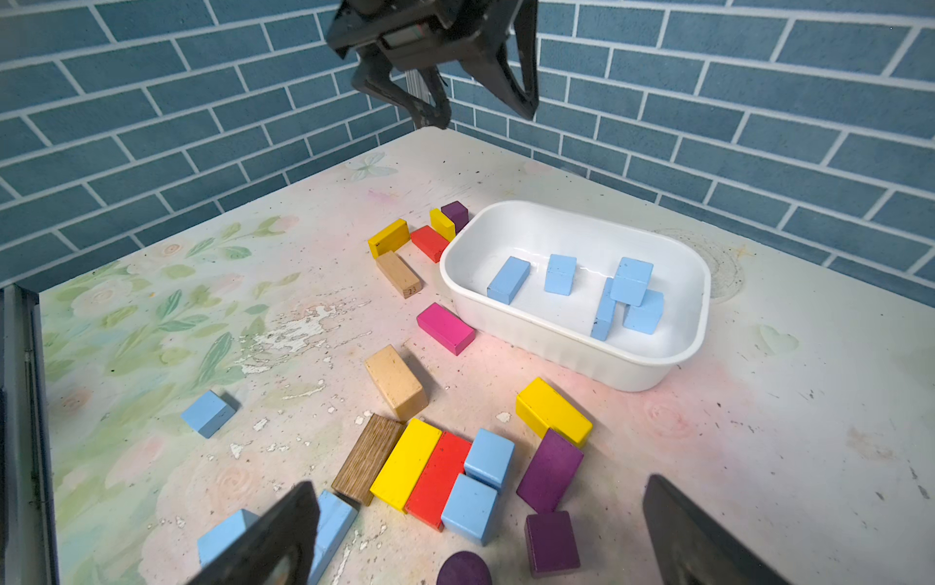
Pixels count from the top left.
Operator: Is the horizontal gap from the blue block located at [209, 413] to the left edge bigger than half the image width?
Robot: no
Operator: After mirroring the image horizontally, which of the two has the smaller x coordinate, the blue block located at [209, 413] or the yellow block located at [397, 478]?
Robot: the yellow block
